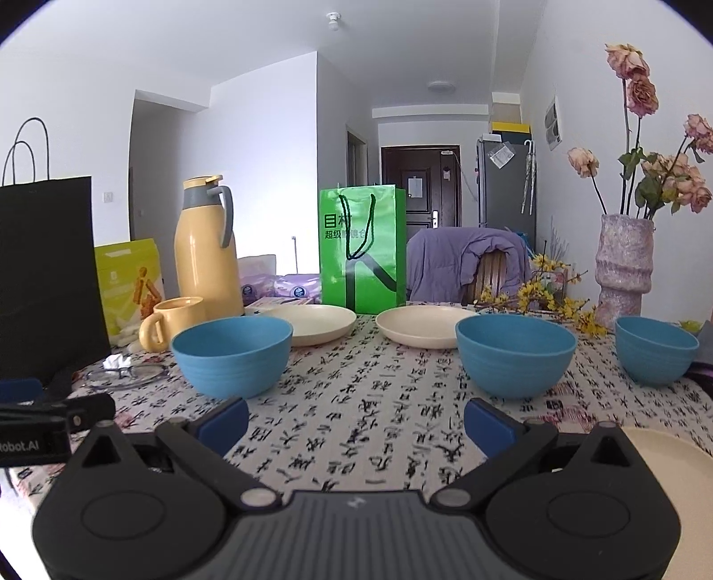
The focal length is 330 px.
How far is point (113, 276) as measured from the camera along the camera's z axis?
1.697 feet

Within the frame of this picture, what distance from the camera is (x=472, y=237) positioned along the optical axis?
48.86 inches

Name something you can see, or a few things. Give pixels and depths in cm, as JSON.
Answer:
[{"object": "fridge", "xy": [505, 183], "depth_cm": 269.9}, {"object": "chair", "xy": [488, 276], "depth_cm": 118.9}, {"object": "yellow thermos", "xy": [207, 249], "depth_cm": 60.5}, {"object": "vase", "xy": [621, 267], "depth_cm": 48.3}, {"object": "dark entrance door", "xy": [420, 183], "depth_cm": 458.7}, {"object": "table", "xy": [357, 402], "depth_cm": 35.8}]

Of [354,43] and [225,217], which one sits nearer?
[225,217]

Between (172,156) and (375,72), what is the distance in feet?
8.386

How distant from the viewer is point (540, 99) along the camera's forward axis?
6.488 ft

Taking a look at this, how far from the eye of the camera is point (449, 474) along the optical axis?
239mm

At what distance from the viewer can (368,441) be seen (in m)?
0.290

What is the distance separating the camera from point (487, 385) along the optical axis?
329 millimetres

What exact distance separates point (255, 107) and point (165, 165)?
1427mm

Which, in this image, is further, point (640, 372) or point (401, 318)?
point (401, 318)

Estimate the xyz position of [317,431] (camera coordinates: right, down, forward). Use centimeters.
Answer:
(-3.9, 10.4, 30.5)

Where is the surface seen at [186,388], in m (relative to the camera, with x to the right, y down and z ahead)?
(-0.221, 0.085, 0.381)

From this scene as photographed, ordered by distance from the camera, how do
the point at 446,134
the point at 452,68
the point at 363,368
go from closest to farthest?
the point at 363,368 → the point at 452,68 → the point at 446,134

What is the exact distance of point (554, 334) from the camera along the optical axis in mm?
364

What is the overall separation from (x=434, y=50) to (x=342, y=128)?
135.1 cm

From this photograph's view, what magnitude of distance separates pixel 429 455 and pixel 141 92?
354.7 cm

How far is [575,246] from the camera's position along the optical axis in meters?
1.653
